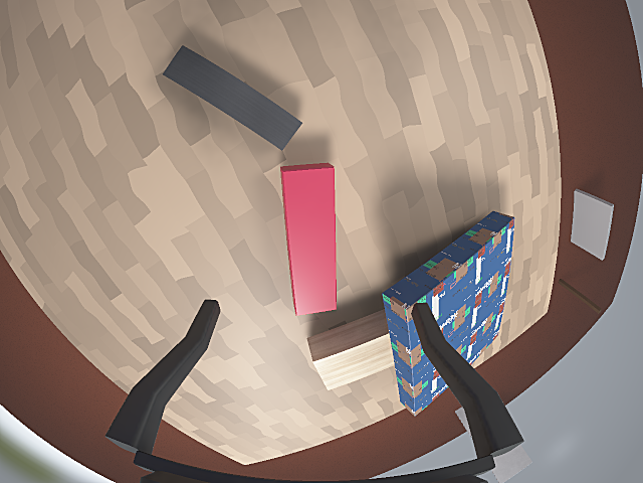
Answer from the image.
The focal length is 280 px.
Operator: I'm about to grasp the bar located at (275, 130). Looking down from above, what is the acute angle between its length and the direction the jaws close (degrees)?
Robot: 36
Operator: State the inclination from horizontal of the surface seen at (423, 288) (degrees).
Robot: 89
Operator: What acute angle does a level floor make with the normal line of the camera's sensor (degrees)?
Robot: 63
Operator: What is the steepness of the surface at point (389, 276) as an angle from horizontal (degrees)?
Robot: 0
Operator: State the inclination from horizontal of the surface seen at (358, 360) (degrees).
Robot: 0
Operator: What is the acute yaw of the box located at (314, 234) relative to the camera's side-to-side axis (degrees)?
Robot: 88
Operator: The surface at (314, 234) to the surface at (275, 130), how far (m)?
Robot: 0.074
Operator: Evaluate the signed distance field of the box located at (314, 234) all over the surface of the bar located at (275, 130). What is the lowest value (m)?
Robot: 0.012
